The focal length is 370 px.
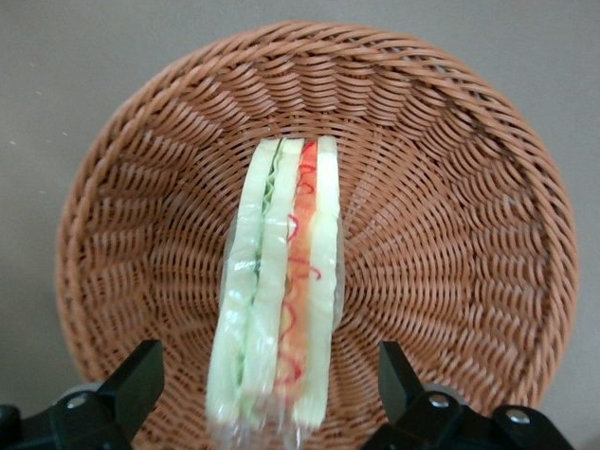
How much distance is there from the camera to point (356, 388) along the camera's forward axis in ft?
0.858

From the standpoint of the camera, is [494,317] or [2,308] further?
[2,308]

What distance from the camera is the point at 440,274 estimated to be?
245mm

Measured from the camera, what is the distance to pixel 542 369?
21.0cm

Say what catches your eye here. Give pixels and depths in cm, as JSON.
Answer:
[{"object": "basket", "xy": [449, 235], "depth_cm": 24.2}, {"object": "sandwich", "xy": [279, 290], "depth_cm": 15.7}]

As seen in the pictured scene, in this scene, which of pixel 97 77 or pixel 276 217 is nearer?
pixel 276 217

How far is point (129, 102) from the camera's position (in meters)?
0.186

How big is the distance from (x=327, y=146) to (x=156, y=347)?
5.19 inches

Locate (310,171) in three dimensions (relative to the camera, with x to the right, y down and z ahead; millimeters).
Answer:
(5, -29, 195)

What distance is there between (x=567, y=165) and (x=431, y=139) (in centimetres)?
10.2

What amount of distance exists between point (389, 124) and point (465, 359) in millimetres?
164

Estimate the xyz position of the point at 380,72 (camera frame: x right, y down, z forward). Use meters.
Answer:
(0.042, -0.079, 0.192)

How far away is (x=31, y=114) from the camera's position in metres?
0.242

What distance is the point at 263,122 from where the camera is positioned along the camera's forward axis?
22.9 cm

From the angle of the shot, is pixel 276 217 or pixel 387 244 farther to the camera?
pixel 387 244

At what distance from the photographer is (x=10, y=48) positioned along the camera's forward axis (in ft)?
0.770

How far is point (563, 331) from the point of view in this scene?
20.4 centimetres

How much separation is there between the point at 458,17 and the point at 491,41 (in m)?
0.026
